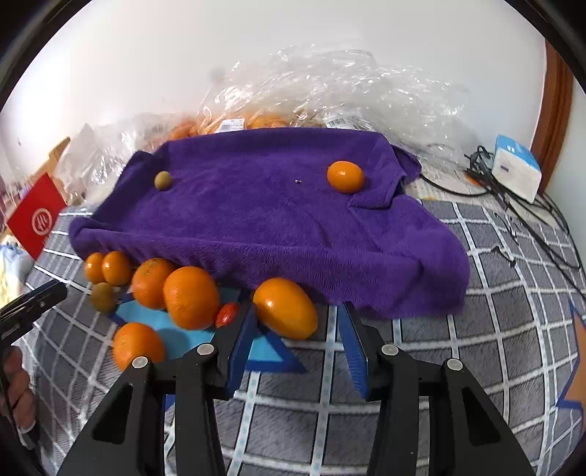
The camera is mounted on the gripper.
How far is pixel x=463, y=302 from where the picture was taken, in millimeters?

I'd say 129mm.

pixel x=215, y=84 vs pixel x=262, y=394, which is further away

Probably pixel x=215, y=84.

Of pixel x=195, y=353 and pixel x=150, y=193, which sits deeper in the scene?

My answer is pixel x=150, y=193.

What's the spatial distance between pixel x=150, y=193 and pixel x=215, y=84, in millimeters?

Estimated: 232mm.

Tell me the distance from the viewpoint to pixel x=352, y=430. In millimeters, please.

91mm or so.

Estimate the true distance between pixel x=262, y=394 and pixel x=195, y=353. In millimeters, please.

Straight line: 63mm.

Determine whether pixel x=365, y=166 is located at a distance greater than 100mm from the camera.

Yes.

